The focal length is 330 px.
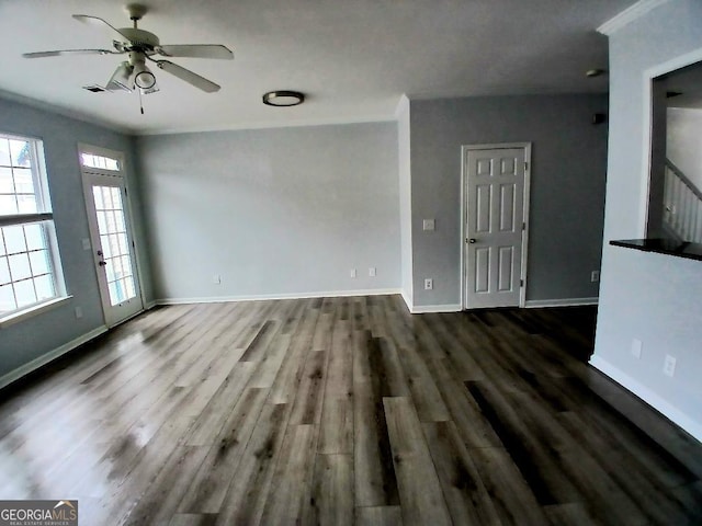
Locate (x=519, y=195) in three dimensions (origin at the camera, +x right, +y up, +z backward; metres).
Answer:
(2.09, 0.84, -4.04)

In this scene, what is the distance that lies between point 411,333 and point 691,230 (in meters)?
3.07

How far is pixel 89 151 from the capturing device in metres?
4.05

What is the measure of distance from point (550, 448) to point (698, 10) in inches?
103

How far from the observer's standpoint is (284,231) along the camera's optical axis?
506 cm

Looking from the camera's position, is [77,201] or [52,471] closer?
[52,471]

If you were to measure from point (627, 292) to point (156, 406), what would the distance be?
362 centimetres

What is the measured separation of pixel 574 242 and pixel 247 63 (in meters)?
4.24

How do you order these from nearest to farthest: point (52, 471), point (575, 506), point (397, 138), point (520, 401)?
point (575, 506)
point (52, 471)
point (520, 401)
point (397, 138)

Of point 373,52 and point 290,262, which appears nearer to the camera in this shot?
point 373,52

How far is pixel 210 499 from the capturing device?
163 cm

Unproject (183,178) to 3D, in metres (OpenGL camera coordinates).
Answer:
(-2.55, 1.30, -4.96)

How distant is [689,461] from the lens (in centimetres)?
174

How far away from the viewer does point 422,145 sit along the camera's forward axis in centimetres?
394

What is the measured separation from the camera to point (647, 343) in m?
2.26

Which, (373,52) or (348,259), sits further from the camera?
(348,259)

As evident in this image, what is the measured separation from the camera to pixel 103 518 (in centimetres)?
155

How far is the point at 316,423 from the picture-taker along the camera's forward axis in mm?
2186

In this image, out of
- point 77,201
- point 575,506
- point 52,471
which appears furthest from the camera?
point 77,201

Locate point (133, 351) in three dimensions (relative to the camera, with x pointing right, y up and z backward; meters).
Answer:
(-2.34, -0.95, -3.50)

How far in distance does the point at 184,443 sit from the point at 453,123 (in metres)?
4.07

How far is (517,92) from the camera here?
3.81 meters

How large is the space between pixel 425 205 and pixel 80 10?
3400mm
